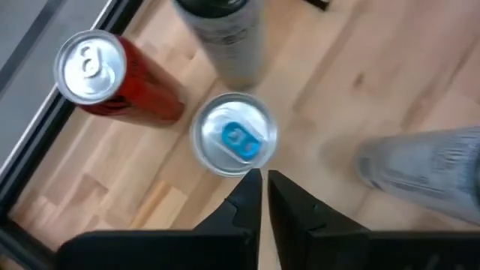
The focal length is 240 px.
Suppose the red can at (97,76) leans over sideways onto the tall silver can at (419,172). Which side of the red can at (97,76) should be propped, left or right, camera's view?
A: left
B: right
B

To drag the red can at (97,76) away from the tall silver can at (419,172), should I pull it rightward in the picture?
A: no
B: yes
A

